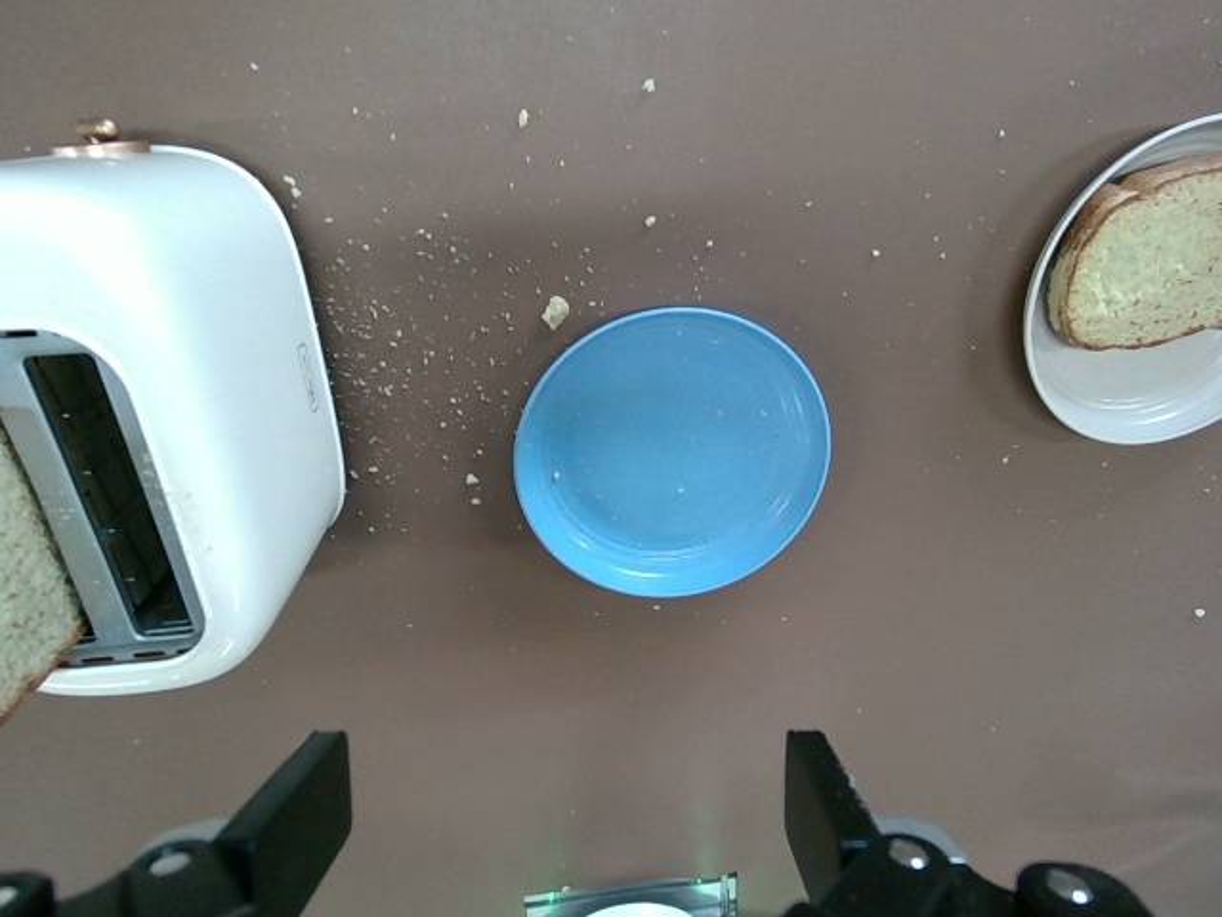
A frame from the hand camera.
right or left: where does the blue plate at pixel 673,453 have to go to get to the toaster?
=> left
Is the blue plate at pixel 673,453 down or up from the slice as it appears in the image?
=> down
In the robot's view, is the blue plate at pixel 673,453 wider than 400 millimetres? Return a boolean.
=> false
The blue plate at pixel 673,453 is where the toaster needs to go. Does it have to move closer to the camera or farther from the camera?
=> farther
